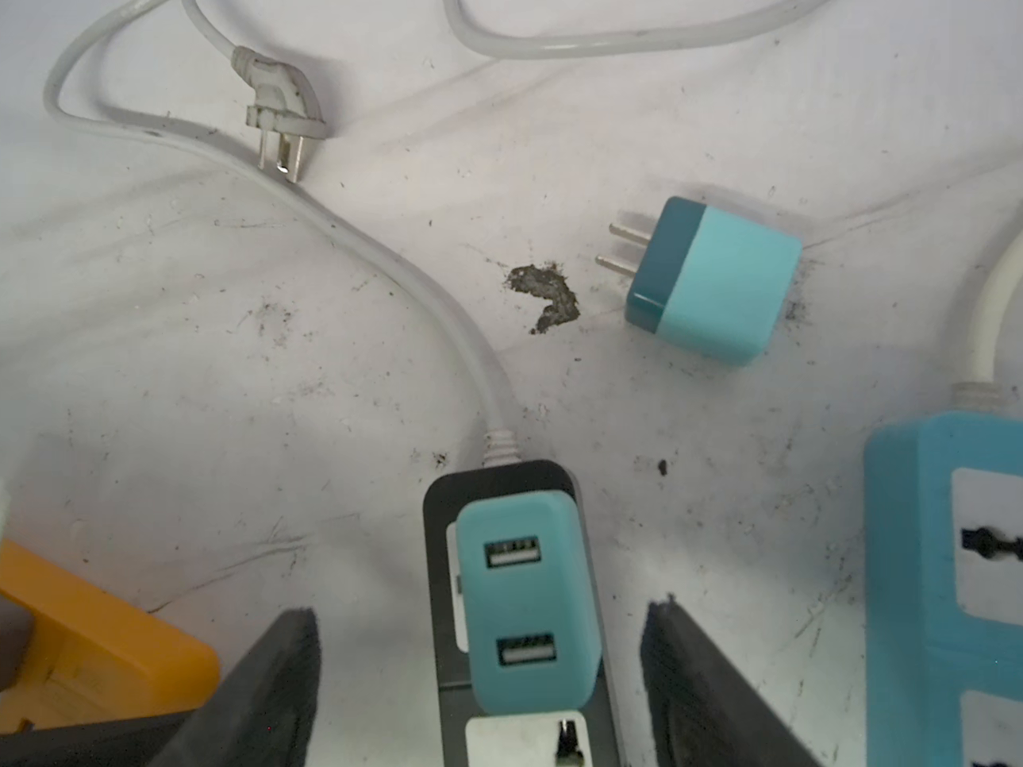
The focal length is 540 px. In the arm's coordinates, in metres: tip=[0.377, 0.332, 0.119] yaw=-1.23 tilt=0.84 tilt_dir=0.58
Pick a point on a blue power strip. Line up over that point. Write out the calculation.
Blue power strip: pixel (1020, 649)
Spot straight below the gripper: (495, 614)
Offset right in the image: about 0.118 m
Offset up in the image: about -0.010 m
Image right, in the arm's axes = (cos(yaw), sin(yaw)) = (cos(-1.23), sin(-1.23)) = (0.334, -0.942)
Image up, in the arm's axes = (-sin(yaw), cos(yaw)) = (0.942, 0.334)
Move = offset right * image right + offset up * image up = 0.118 * (0.334, -0.942) + (-0.010) * (0.942, 0.334) = (0.030, -0.114) m
New position = tip + move = (0.377, 0.332) + (0.030, -0.114) = (0.407, 0.218) m
Length of the move = sqrt(0.030^2 + (-0.114)^2) = 0.118 m
Lined up before moving (within 0.02 m)? 0.118 >= 0.02, so no
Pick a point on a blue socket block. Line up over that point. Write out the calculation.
Blue socket block: pixel (522, 559)
Spot straight below the gripper: (495, 614)
Offset right in the image: about 0.006 m
Offset up in the image: about 0.011 m
Image right, in the arm's axes = (cos(yaw), sin(yaw)) = (cos(-1.23), sin(-1.23)) = (0.334, -0.942)
Image up, in the arm's axes = (-sin(yaw), cos(yaw)) = (0.942, 0.334)
Move = offset right * image right + offset up * image up = 0.006 * (0.334, -0.942) + 0.011 * (0.942, 0.334) = (0.012, -0.002) m
New position = tip + move = (0.377, 0.332) + (0.012, -0.002) = (0.389, 0.330) m
Length of the move = sqrt(0.012^2 + (-0.002)^2) = 0.012 m
Lined up before moving (within 0.02 m)? 0.012 < 0.02, so yes
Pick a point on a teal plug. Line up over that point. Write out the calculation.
Teal plug: pixel (713, 275)
Spot straight below the gripper: (495, 614)
Offset right in the image: about 0.063 m
Offset up in the image: about 0.089 m
Image right, in the arm's axes = (cos(yaw), sin(yaw)) = (cos(-1.23), sin(-1.23)) = (0.334, -0.942)
Image up, in the arm's axes = (-sin(yaw), cos(yaw)) = (0.942, 0.334)
Move = offset right * image right + offset up * image up = 0.063 * (0.334, -0.942) + 0.089 * (0.942, 0.334) = (0.105, -0.030) m
New position = tip + move = (0.377, 0.332) + (0.105, -0.030) = (0.482, 0.302) m
Length of the move = sqrt(0.105^2 + (-0.030)^2) = 0.109 m
Lined up before moving (within 0.02 m)? 0.109 >= 0.02, so no
